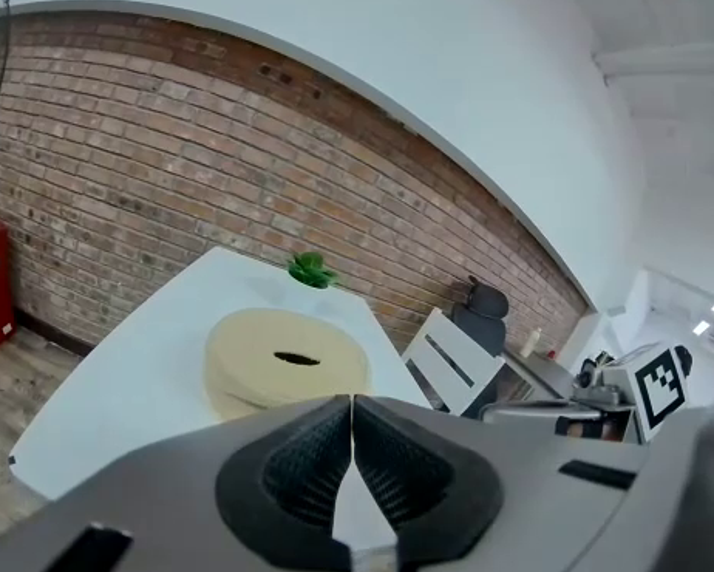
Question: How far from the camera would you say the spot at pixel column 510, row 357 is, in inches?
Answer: about 50.6 in

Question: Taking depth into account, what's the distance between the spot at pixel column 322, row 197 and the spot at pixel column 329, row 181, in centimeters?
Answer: about 6.3 cm

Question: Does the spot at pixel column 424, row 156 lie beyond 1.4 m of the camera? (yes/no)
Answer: no

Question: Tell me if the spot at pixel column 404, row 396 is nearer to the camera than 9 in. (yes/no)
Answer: no

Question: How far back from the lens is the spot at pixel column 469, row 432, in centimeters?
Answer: about 7.1 cm

